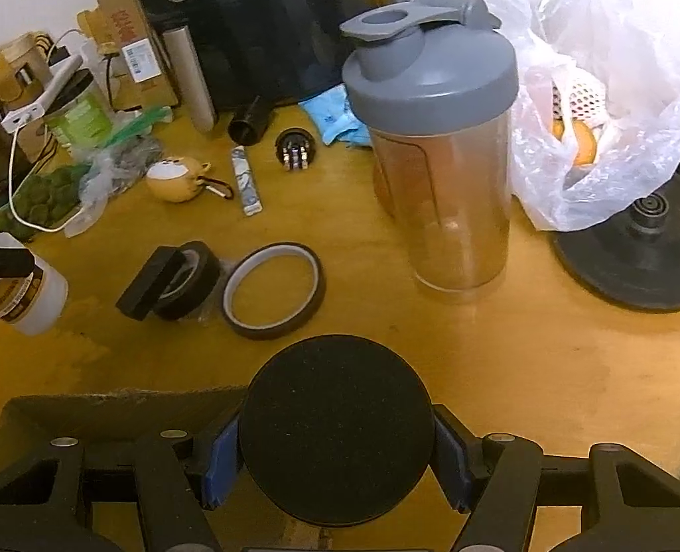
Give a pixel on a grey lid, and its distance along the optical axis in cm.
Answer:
(434, 81), 21.1 cm

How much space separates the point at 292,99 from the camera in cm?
57.1

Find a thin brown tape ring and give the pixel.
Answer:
[274,290]

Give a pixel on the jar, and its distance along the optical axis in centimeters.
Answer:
(22, 290), 27.0 centimeters

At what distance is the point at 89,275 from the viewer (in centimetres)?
48.3

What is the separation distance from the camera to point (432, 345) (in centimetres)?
32.8

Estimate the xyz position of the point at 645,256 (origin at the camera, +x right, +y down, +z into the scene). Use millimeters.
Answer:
(215, -16, 304)

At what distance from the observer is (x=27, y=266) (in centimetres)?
26.9

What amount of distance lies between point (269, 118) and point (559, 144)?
1.217ft

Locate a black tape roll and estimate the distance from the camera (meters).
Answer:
(178,280), 0.396 meters

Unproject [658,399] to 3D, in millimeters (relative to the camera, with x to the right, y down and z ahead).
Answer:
(199, 75, 258)

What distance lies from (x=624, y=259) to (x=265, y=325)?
270 mm

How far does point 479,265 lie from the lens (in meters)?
0.312

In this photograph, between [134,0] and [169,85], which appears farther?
[169,85]

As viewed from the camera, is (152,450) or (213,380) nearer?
(152,450)

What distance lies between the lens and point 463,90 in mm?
210

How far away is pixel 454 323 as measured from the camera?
1.097 feet

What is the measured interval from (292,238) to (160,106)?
378 millimetres

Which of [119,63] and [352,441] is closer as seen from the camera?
[352,441]

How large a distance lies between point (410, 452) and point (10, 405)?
315 millimetres

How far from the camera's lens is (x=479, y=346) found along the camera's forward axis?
31.8cm
